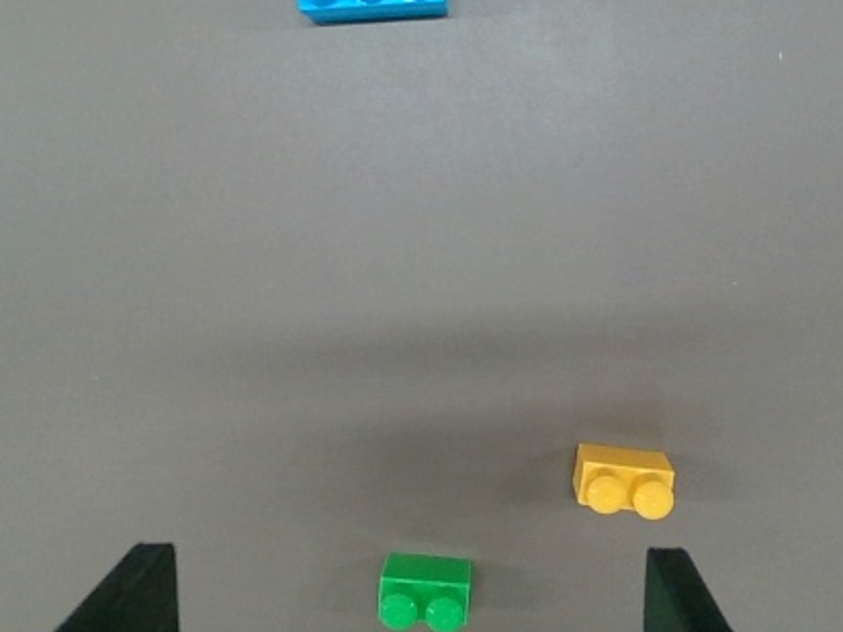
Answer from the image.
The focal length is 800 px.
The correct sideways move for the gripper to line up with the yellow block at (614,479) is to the right.
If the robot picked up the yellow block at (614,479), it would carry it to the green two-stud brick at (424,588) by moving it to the left in the frame.
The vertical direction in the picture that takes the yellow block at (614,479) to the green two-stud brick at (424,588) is down.
